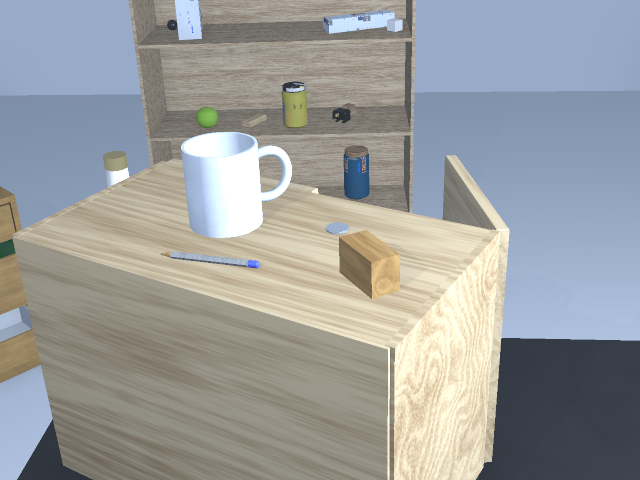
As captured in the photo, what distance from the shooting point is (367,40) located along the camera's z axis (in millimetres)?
2201

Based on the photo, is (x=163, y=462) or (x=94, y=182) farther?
(x=94, y=182)

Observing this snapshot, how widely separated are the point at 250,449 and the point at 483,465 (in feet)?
1.036

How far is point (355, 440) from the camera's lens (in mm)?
706

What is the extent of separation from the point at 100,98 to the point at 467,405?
5.088m

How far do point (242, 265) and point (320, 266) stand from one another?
0.073m

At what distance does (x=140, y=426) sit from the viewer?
2.849 feet

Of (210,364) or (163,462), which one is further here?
(163,462)

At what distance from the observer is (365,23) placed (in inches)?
90.51

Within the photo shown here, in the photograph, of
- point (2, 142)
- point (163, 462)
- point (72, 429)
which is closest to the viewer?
point (163, 462)

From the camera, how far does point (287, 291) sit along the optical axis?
0.732 meters

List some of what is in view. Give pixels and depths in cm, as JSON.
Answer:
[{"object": "block", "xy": [369, 264], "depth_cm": 70.3}]

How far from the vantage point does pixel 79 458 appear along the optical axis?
961 millimetres

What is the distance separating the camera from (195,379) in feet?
2.584

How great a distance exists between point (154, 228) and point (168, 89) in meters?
1.760

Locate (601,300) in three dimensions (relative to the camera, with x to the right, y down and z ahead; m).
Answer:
(1.025, 0.220, 2.999)

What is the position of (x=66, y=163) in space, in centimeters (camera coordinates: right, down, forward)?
(-137.0, -41.3, 445.2)

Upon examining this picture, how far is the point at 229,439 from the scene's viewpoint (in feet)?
2.616
